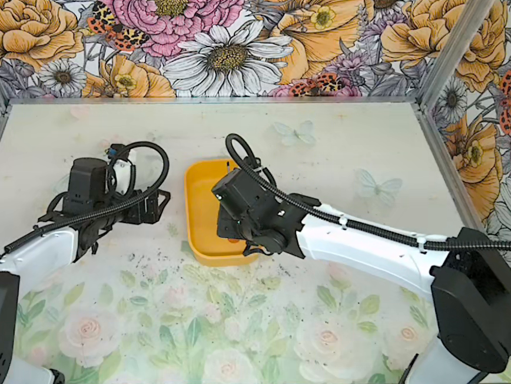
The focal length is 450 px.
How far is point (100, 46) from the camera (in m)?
1.15
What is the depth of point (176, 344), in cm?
83.5
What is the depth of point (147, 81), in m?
1.23
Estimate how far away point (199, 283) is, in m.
0.91
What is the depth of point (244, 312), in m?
0.87
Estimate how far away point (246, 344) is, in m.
0.83
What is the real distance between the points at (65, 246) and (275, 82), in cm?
79.3
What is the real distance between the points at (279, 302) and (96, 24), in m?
0.76
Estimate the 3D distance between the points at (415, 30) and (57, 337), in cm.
106.4
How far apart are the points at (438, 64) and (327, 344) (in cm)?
78.1
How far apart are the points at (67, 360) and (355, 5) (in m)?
0.97
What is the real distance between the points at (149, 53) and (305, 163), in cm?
48.7
